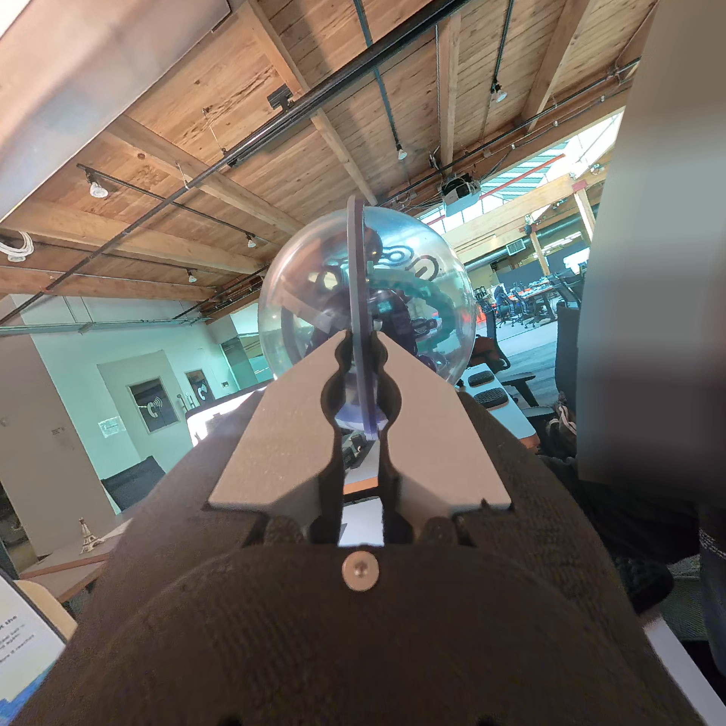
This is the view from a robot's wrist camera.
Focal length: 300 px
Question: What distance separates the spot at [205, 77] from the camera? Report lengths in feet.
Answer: 7.4 feet

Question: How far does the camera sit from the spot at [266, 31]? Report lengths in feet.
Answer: 6.0 feet

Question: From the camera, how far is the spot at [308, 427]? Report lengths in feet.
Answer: 0.3 feet

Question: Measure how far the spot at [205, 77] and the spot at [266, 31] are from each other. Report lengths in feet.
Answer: 2.3 feet

